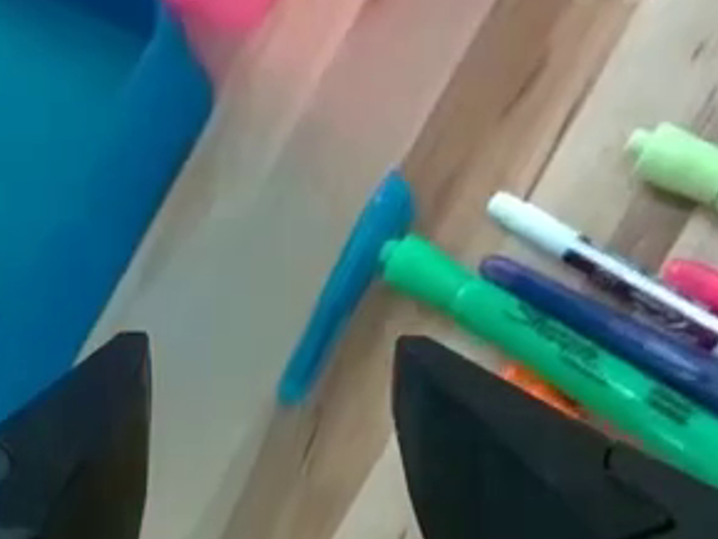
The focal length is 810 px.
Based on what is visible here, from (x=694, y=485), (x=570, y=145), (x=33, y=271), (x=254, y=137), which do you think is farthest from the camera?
(x=254, y=137)

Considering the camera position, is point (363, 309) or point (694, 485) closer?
point (694, 485)

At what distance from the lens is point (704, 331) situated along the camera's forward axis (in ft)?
0.83

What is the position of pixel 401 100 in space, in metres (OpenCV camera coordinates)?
(0.014, -0.061, 0.296)

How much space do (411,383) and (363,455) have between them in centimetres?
18.5

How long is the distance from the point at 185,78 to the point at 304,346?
0.340 ft

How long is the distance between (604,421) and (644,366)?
0.02 m

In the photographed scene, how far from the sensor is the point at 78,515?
6.3 centimetres

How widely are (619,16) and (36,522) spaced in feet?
0.89

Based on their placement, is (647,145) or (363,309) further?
(363,309)

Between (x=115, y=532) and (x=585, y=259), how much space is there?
0.688 feet

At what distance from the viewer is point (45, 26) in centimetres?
33.8

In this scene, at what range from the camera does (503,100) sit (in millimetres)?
287

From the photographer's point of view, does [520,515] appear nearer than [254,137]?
Yes

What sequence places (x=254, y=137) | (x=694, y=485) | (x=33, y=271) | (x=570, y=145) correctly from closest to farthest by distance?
(x=694, y=485), (x=33, y=271), (x=570, y=145), (x=254, y=137)

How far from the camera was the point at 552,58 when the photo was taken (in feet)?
0.94

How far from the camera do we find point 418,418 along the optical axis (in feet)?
0.33

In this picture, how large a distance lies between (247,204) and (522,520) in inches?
9.34

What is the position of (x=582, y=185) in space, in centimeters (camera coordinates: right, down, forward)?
(7.1, -2.8, 27.7)

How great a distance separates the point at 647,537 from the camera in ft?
0.21

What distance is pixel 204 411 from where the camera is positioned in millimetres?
295

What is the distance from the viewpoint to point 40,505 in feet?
0.19

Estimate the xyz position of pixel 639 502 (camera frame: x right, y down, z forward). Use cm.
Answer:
(2.2, 1.9, 7.0)
